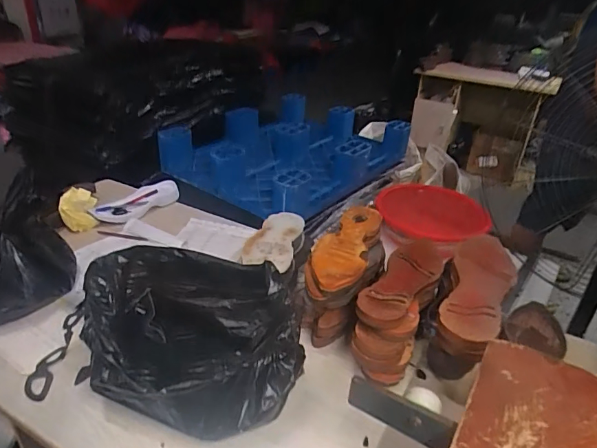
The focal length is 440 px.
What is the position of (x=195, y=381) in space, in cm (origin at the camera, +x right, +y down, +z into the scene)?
(-14.1, 21.6, 60.3)

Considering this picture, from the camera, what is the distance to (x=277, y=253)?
89.3 cm

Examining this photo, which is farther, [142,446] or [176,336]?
[176,336]

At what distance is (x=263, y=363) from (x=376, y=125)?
5.810ft

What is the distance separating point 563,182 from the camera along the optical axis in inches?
41.74

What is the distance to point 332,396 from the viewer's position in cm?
73.6

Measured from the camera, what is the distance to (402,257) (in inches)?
35.06

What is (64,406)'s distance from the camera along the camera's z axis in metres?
0.70

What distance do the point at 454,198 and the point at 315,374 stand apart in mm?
1243

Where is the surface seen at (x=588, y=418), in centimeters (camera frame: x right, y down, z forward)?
(32.0, 21.4, 50.1)

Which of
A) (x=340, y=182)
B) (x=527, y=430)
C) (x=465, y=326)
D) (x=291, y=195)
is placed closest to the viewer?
(x=527, y=430)

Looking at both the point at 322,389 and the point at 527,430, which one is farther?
the point at 322,389

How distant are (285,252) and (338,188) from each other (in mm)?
715

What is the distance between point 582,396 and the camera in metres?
0.53

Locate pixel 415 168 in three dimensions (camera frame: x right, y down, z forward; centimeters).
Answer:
(54.8, -25.9, 208.1)

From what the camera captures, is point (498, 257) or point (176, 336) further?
point (498, 257)

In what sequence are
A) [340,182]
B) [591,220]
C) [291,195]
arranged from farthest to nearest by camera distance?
[591,220], [340,182], [291,195]

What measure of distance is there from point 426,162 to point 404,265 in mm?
1314

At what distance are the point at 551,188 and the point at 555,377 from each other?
66.0 cm

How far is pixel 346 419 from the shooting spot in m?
0.70

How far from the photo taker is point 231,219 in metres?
1.24

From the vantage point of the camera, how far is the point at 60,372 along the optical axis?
2.461 ft

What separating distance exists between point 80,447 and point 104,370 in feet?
0.41
